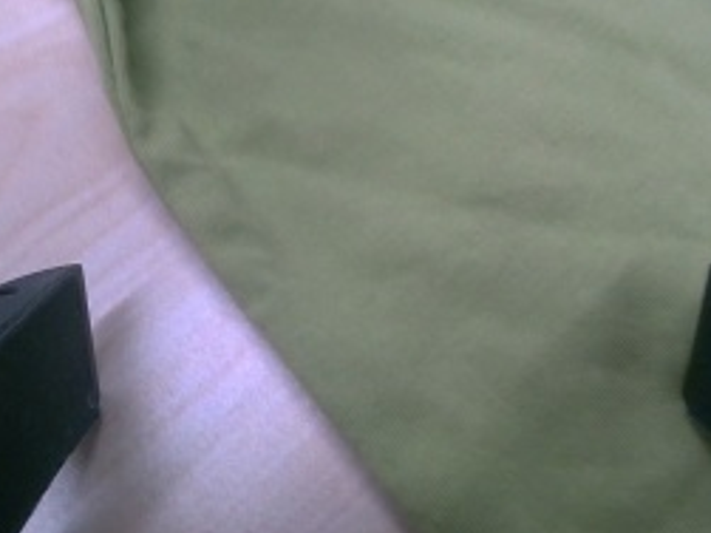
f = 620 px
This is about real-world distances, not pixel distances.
- Distance (the point at 259,32, the point at 35,284): 7 centimeters
- the point at 587,7 to the point at 352,4 straight line: 5 centimeters
- the point at 669,26 z-depth: 12 centimeters
- the point at 352,4 depth from viewpoint: 12 centimeters
- the point at 35,284 depth from viewpoint: 7 centimeters
- est. distance the point at 669,26 to the point at 528,103: 4 centimeters
- viewer distance to the point at 126,256: 10 centimeters
